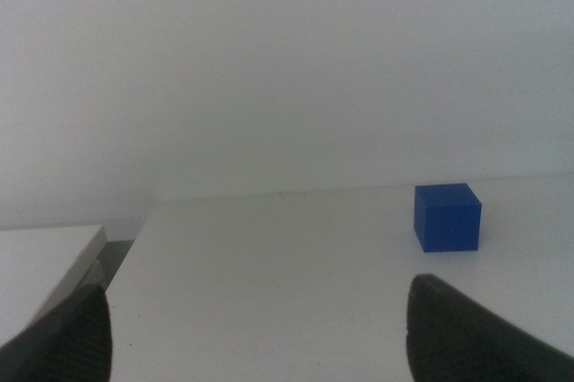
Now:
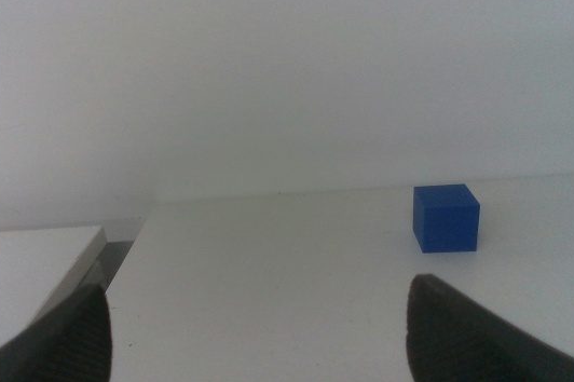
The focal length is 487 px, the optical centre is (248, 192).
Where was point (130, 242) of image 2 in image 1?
[130, 241]
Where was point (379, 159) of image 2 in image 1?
[380, 158]
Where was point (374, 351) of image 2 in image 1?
[375, 351]
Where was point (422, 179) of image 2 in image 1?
[424, 178]
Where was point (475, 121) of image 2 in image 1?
[476, 120]
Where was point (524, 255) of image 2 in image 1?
[526, 254]
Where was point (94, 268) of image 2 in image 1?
[94, 267]
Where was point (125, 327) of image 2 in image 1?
[125, 327]
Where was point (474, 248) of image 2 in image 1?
[475, 248]
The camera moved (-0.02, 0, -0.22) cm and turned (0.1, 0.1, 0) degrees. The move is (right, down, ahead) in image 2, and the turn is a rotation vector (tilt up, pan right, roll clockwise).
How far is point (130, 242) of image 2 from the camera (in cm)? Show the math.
Match in image 1: (130, 241)
Lens distortion: small
Without the rotation = (130, 241) rotated by (-0.1, -0.1, 0) degrees = (129, 242)
Disparity in x = 129 - 130 = -1 px, too small to triangulate
Estimated depth ~ 69.6 cm
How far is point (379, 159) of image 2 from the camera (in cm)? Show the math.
Match in image 1: (380, 158)
Lens distortion: small
Without the rotation = (380, 158) rotated by (-0.1, -0.1, 0) degrees = (379, 159)
Disparity in x = 379 - 379 = 0 px, too small to triangulate
Estimated depth ~ 61.9 cm
